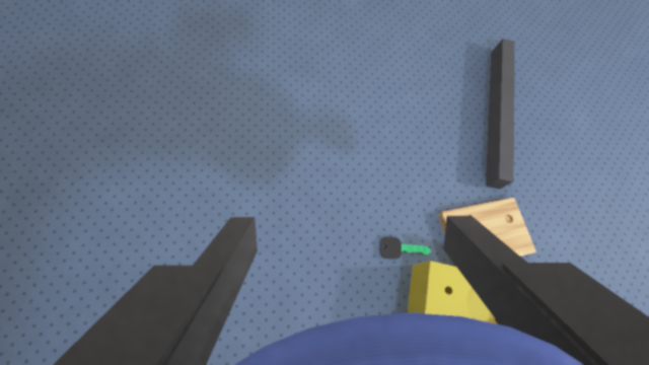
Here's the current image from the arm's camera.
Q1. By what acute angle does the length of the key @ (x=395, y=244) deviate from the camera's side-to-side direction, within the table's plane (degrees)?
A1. about 4 deg

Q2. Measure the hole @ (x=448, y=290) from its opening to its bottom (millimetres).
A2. about 11 millimeters

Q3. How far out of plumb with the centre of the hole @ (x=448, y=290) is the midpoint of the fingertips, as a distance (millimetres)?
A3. about 98 millimeters

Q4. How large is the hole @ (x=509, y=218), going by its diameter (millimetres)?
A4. about 9 millimeters

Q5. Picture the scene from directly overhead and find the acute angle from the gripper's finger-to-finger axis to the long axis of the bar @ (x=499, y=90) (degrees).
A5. about 78 deg

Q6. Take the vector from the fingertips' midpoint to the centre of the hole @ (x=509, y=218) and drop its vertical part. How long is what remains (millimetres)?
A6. about 181 millimeters

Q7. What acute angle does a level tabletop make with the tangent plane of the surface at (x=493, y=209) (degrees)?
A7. about 0 deg

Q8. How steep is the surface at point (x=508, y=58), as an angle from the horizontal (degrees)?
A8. about 0 deg

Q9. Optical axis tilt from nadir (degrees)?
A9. about 20 deg

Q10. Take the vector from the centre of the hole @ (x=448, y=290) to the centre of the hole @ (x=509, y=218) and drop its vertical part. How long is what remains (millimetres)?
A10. about 104 millimeters

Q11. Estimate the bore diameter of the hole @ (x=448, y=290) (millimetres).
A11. about 6 millimeters

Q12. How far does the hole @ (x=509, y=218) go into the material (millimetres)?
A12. about 4 millimeters

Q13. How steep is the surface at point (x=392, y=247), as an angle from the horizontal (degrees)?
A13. about 0 deg

